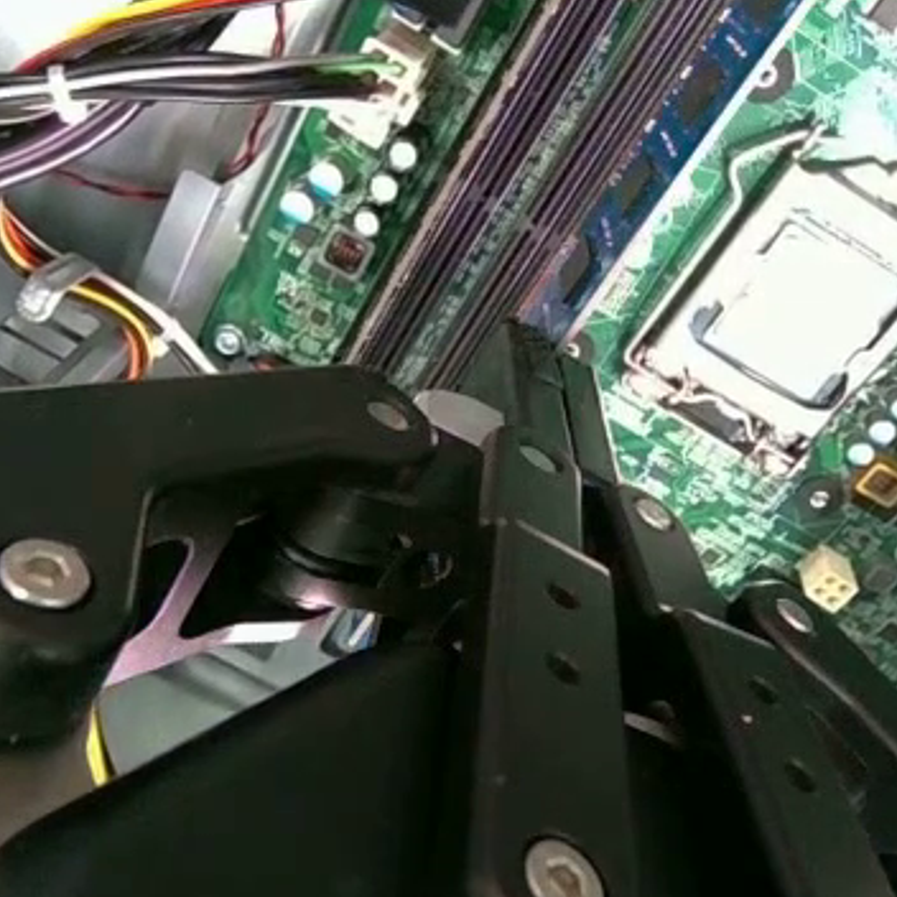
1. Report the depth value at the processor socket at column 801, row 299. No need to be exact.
0.23 m
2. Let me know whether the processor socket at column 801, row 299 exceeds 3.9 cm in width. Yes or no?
Yes
